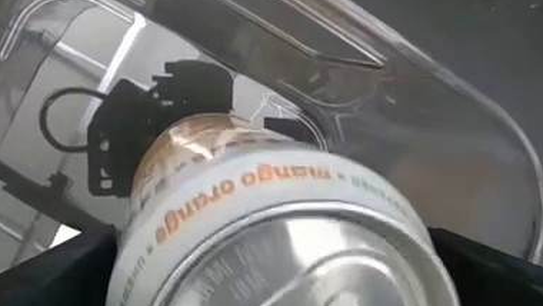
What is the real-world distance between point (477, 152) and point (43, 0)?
0.650 ft

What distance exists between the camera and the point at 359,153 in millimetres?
210

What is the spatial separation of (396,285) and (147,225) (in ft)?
0.14

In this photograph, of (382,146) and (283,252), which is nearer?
(283,252)

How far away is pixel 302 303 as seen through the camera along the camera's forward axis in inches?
2.94

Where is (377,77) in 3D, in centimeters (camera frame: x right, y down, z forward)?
(4.5, -3.2, 20.6)

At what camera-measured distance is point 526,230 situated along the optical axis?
231 millimetres

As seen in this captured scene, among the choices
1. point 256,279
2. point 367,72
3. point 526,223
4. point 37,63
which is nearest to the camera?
point 256,279

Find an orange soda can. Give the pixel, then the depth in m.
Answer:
[269,260], 0.073 m

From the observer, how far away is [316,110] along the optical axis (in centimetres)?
20.3

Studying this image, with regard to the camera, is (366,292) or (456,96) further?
(456,96)

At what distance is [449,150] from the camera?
8.58 inches

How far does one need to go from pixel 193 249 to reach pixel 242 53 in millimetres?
135

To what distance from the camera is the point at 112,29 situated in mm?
183

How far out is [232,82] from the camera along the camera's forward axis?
0.638ft

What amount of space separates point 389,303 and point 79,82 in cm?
15.3

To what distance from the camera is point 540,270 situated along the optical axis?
8.3 centimetres

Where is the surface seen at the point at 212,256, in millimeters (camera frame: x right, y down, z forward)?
(-9, 16, 71)
